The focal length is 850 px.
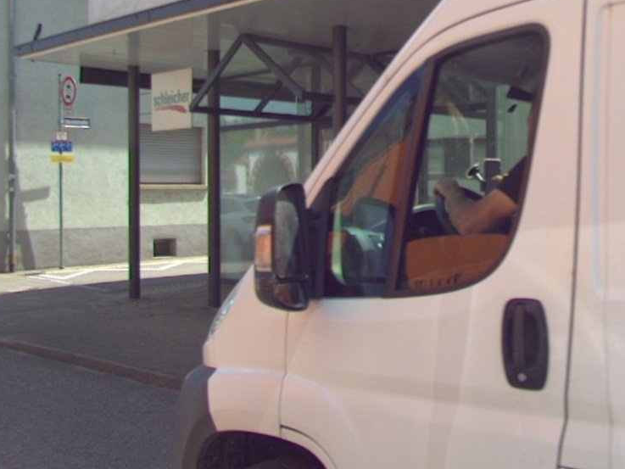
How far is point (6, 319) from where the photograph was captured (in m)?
12.1

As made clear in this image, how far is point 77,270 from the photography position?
1801cm

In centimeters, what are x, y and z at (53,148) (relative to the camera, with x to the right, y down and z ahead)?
(-501, -168, 1744)

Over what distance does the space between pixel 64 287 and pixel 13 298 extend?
50.5 inches

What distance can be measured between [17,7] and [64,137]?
2.58 metres

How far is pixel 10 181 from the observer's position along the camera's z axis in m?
17.0

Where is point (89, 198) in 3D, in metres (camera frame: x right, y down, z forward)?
(-4.48, -0.76, 18.18)

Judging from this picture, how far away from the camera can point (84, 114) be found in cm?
1801

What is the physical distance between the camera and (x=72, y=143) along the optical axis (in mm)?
17913

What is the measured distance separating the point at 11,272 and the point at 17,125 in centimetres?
276

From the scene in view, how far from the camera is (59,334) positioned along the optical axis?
10.4 metres

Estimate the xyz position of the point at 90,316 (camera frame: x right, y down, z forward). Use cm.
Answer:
(-289, 104, 1186)

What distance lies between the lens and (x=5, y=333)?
10877 millimetres

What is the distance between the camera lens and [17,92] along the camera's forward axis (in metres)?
17.2

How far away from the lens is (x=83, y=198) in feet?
59.4
